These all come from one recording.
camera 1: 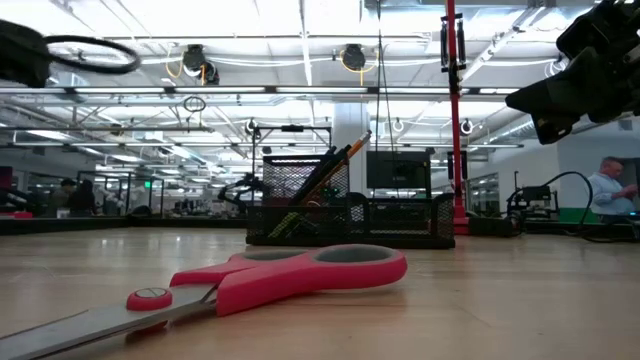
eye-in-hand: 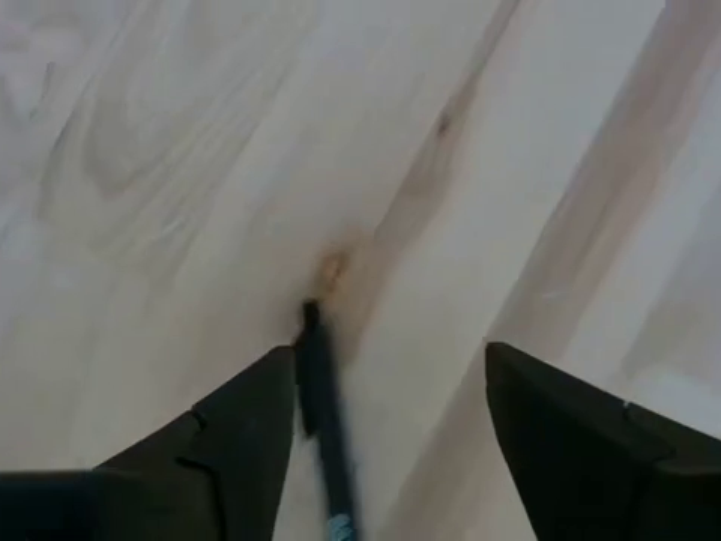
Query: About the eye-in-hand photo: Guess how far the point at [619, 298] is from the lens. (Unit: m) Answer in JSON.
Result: {"value_m": 0.174}
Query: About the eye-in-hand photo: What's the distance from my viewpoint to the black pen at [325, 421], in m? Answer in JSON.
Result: {"value_m": 0.153}
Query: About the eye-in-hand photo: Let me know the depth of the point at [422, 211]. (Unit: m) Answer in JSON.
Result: {"value_m": 0.159}
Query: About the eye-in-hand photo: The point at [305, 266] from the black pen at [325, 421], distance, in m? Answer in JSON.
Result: {"value_m": 0.049}
